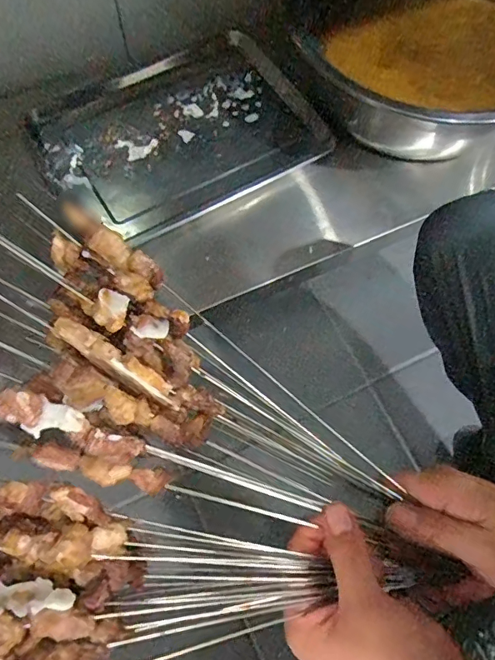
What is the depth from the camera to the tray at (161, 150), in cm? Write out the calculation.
Edge pixels: (52, 193), (290, 82)
Physical span parallel to the image plane ≈ 40.2 cm
Apparent span = √((290 − 52)² + (193 − 82)²) = 263 px
Focal length ≈ 480 px
Distance from the camera = focal length × physical span ÷ apparent span = 480 × 40.2 ÷ 263 = 73.4 cm
